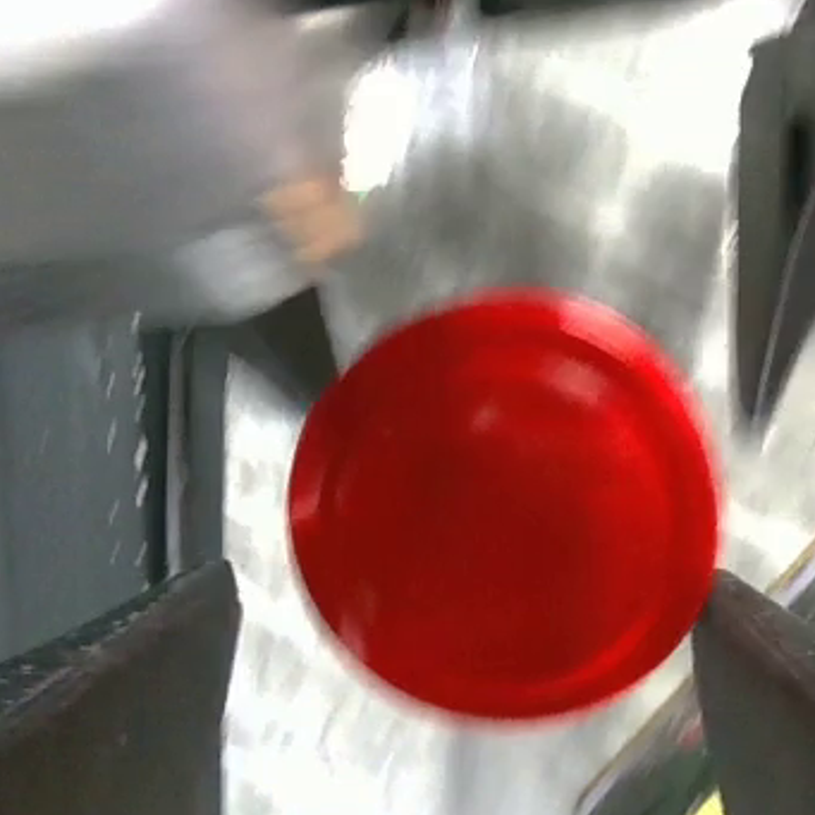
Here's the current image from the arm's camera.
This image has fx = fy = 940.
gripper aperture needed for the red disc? around 61 millimeters
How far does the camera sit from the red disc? around 135 millimeters
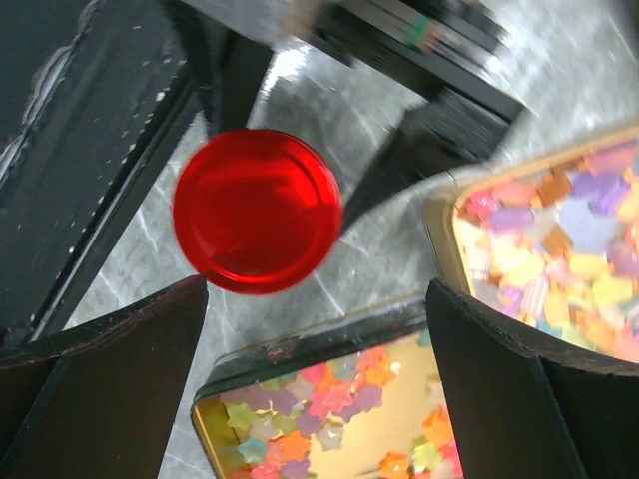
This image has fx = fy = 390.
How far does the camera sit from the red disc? around 144 millimeters
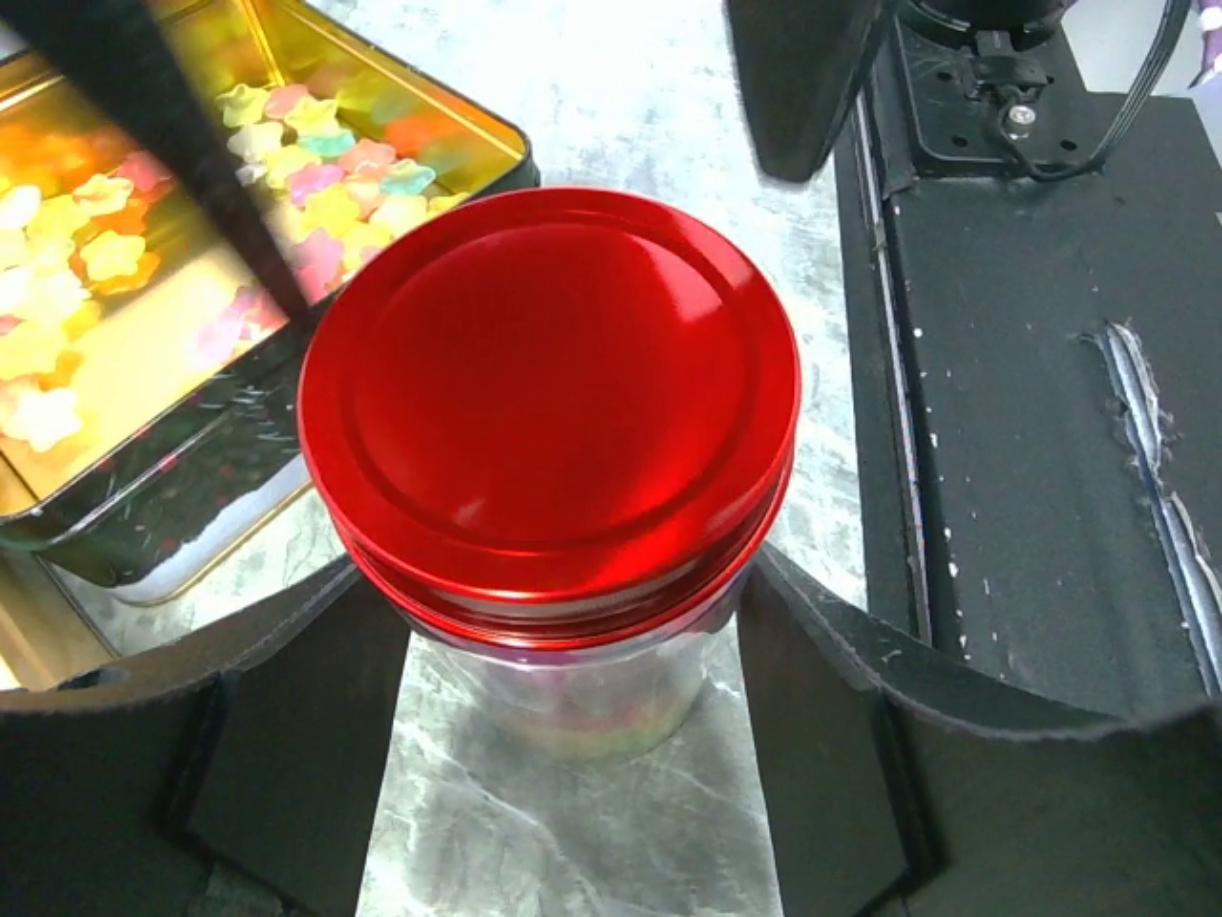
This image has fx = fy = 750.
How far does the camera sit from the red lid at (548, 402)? around 88 millimeters
